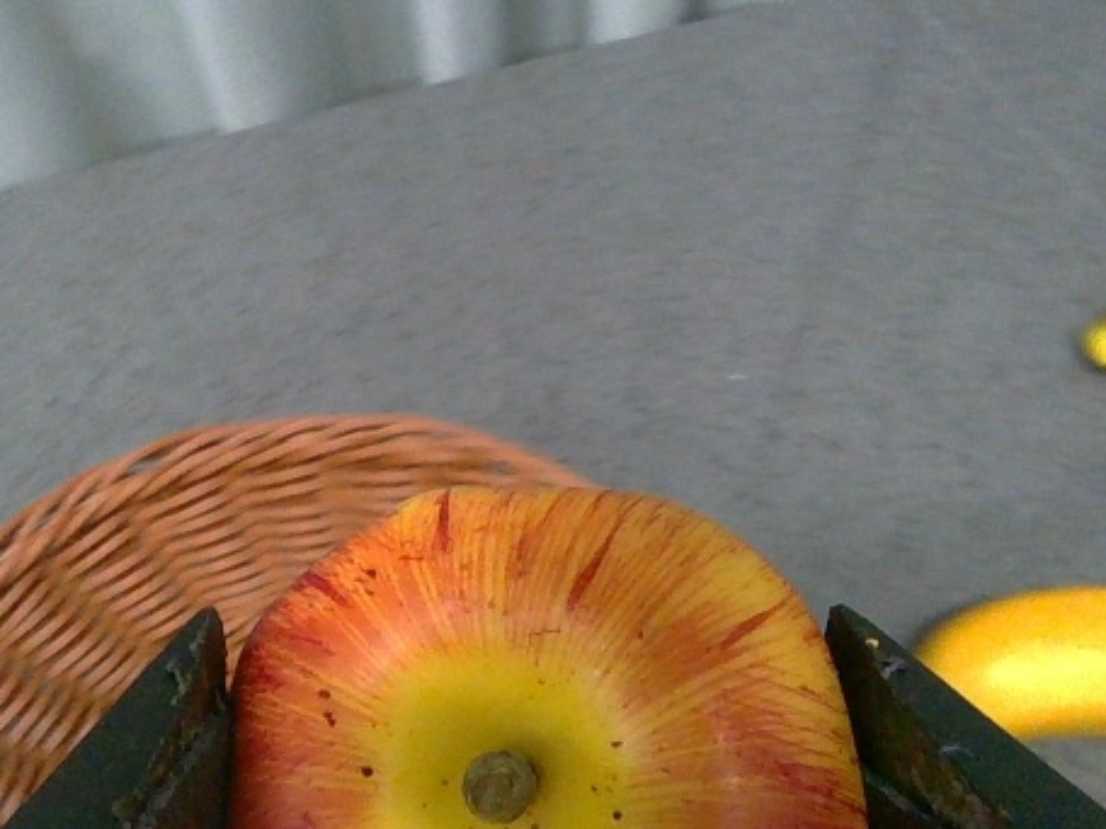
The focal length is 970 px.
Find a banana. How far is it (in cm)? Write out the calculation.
Location: (1085, 660)
Edge pixels: (1052, 735), (1072, 588)
Size in pixels = sqrt((1072 - 1052)^2 + (735 - 588)^2) = 148 px
Actual size: about 3.9 cm
Distance = focal length * actual size / size in pixels = 970 * 3.9 / 148 = 25.6 cm
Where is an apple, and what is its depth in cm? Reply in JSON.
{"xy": [546, 752], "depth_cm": 8.6}
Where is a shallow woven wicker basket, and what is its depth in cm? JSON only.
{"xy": [44, 624], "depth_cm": 26.7}
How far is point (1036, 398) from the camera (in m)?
0.326
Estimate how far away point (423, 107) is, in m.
0.453
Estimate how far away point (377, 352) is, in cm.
36.6
